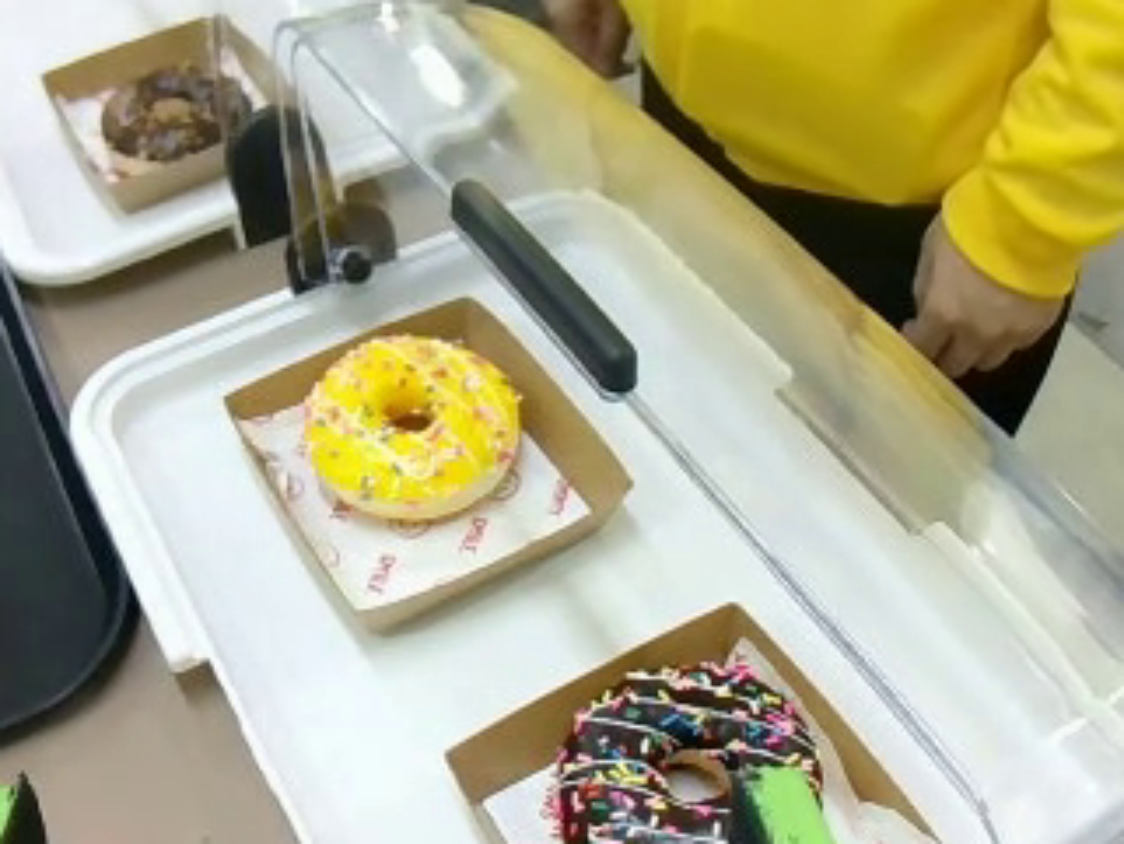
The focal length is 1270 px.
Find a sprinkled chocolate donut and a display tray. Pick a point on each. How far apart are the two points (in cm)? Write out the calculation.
Sprinkled chocolate donut: at (166, 117), depth ≈ 73.6 cm
Display tray: at (351, 712), depth ≈ 48.5 cm
Offset across the image ≈ 32.2 cm
Depth offset = 73.6 - 48.5 = 25.1 cm
Distance = √(offset across the image² + depth offset²) = √(32.2² + 25.1²) = 40.8 cm
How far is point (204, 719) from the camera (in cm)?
49.1
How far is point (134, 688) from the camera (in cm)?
50.2
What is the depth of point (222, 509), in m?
0.56
